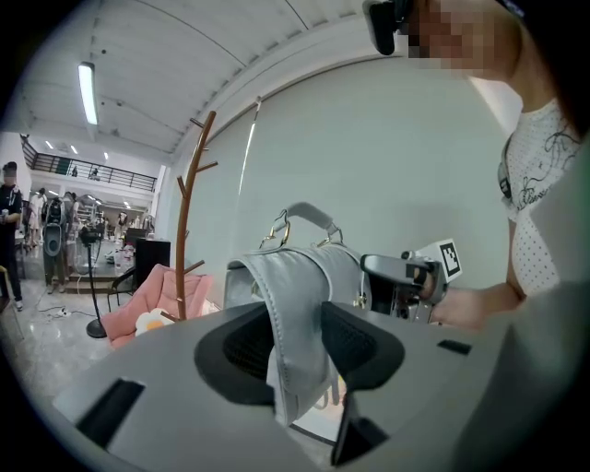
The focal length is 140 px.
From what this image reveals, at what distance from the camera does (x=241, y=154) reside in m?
1.112

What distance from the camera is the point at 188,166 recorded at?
1.925 meters

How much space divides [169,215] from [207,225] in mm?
1326

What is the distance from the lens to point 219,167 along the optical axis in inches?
51.51

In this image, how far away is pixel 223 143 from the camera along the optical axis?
4.496ft

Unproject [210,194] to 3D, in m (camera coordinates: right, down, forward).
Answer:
(-0.930, -0.444, 1.334)

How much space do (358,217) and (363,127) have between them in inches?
19.72

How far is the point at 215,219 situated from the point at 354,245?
121.6 centimetres

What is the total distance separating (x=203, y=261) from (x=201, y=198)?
1.378 metres

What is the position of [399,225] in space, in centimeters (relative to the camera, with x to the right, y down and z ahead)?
(42.2, -4.0, 49.6)

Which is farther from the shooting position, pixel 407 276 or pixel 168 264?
pixel 168 264

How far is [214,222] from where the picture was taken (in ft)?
3.978

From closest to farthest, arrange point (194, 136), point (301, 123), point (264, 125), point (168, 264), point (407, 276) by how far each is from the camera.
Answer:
point (407, 276), point (301, 123), point (264, 125), point (168, 264), point (194, 136)

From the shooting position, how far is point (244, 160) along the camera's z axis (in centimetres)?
106.3

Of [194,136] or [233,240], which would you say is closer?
[233,240]

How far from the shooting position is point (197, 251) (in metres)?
1.377

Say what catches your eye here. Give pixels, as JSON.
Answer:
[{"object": "broad strap", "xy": [292, 304]}]

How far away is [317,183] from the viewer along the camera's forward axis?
701 mm
